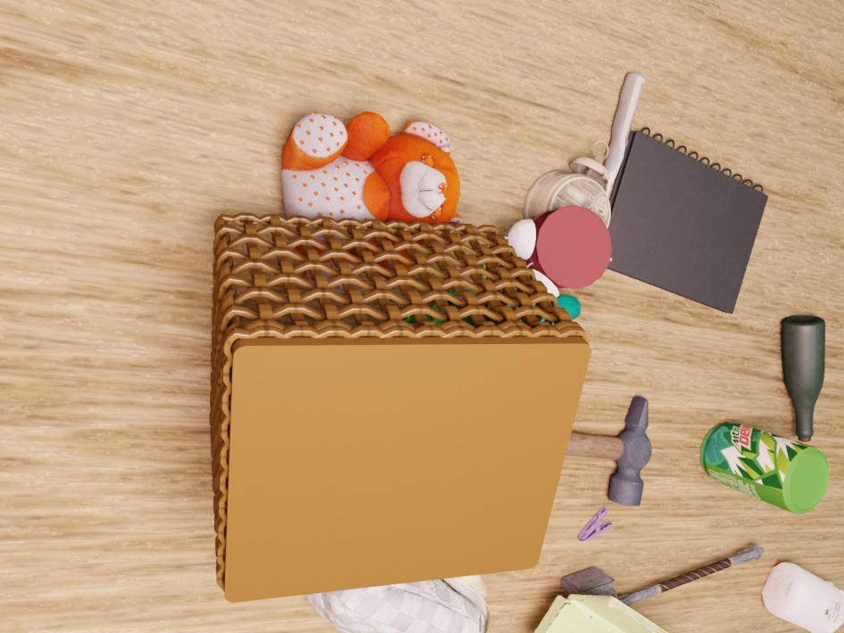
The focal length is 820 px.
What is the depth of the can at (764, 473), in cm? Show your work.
Opposite edges: (701, 444), (827, 489)
Real size ≈ 16.8 cm
Size in the image = sqrt((827 - 701)^2 + (489 - 444)^2) = 134 px
Distance = focal length * real size / size in the image = 820 * 16.8 / 134 = 102.8 cm
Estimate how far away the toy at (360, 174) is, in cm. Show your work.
Opposite edges: (281, 162), (458, 172)
Real size ≈ 16.4 cm
Size in the image = sqrt((458 - 281)^2 + (172 - 162)^2) = 177 px
Distance = focal length * real size / size in the image = 820 * 16.4 / 177 = 76.0 cm
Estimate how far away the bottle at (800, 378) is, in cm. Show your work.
Opposite edges: (802, 315), (802, 441)
Real size ≈ 17.3 cm
Size in the image = 441 - 315 = 126 px
Distance = focal length * real size / size in the image = 820 * 17.3 / 126 = 112.6 cm
